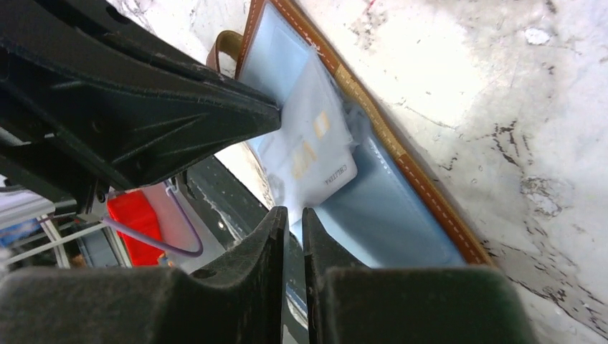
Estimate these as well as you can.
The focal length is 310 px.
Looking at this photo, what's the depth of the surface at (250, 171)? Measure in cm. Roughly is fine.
That's 23 centimeters.
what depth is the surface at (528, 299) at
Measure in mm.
Looks like 101 millimeters.
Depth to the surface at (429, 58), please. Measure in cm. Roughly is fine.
Around 10 centimeters.
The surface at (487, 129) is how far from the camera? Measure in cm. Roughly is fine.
It's roughly 9 centimeters from the lens.
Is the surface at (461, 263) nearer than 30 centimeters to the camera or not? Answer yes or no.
Yes
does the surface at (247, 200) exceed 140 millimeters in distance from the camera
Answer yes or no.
Yes
